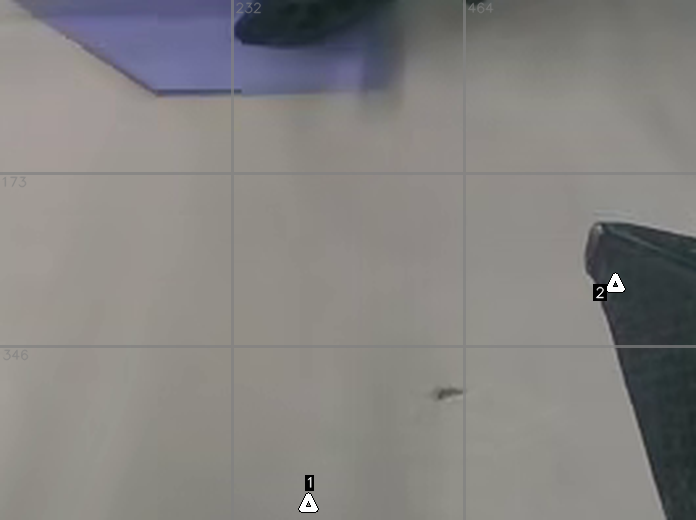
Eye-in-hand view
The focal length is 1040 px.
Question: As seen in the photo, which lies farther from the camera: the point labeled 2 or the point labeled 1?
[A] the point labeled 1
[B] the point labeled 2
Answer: A

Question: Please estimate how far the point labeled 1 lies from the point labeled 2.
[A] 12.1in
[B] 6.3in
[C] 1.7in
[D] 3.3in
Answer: B

